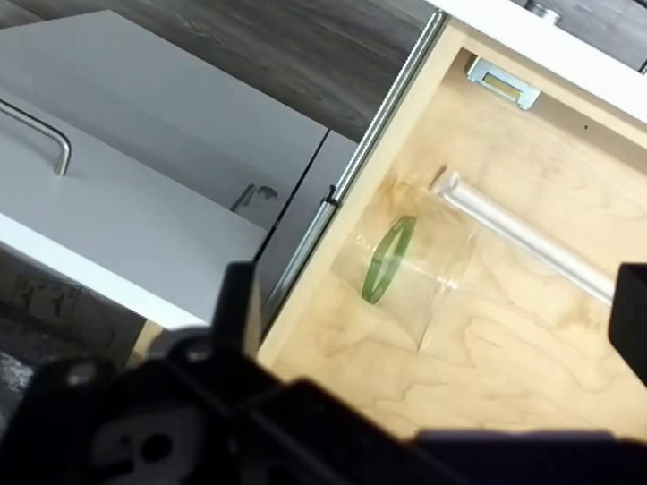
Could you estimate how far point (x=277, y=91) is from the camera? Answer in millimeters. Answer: About 1214 mm from the camera.
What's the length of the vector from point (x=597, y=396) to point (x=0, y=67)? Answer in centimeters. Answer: I'd say 67.2 cm.
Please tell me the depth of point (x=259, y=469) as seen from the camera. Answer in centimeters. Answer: It's roughly 9.6 cm from the lens.
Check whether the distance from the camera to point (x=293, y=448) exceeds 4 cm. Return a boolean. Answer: true
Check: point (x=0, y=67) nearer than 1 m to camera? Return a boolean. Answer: true
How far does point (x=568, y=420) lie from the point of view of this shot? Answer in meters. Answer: 0.540 m or so.
